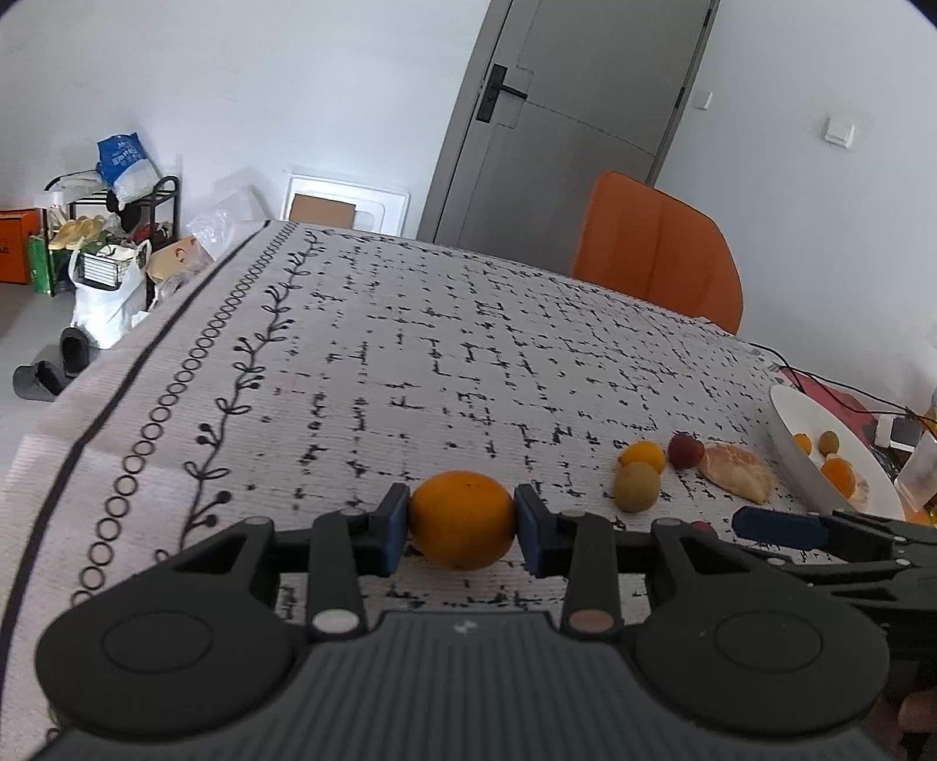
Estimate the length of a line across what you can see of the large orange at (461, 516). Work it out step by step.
True span: about 3.3 cm
Endpoints: (461, 470), (461, 571)
Span in the image = 571 - 470 = 101 px
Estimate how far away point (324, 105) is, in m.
1.29
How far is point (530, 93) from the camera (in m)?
1.35
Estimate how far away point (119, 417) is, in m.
0.16
